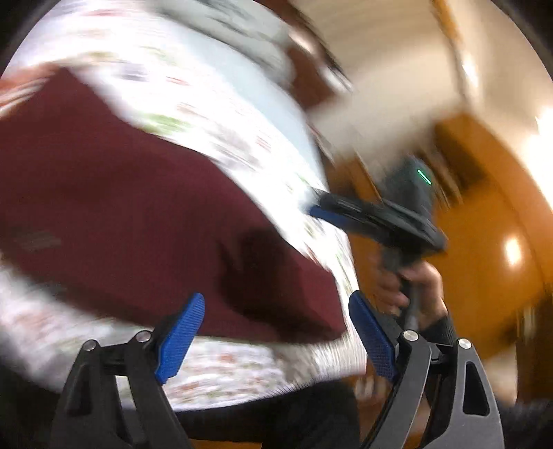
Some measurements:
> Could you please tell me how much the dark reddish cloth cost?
I'm sorry, but the photo doesn't show what the cloth cost, so I can't tell.
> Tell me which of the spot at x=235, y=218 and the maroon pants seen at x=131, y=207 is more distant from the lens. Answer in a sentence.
Of the spot at x=235, y=218 and the maroon pants seen at x=131, y=207, the one sitting further away is the spot at x=235, y=218.
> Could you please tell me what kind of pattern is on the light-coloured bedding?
It has a blurry, multicoloured print that looks floral or leafy on a white background.
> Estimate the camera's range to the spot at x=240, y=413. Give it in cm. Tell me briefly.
The spot at x=240, y=413 sits 18.7 cm from the camera.
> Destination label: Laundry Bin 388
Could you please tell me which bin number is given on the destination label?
Laundry Bin 388
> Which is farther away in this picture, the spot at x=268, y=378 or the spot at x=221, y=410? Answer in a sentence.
Measured from the camera, the farther of the spot at x=268, y=378 and the spot at x=221, y=410 is the spot at x=268, y=378.
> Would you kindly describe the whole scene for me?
A dark reddish piece of cloth lies across pale printed fabric, and the view is tilted and blurry. A hand holds a dark gripper-like device on the right, near orange-brown wooden surfaces. Two blue-tipped gripper fingers reach in from the bottom edge.
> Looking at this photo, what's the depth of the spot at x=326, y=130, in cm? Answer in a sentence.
The spot at x=326, y=130 lies at roughly 204.4 cm from the camera.
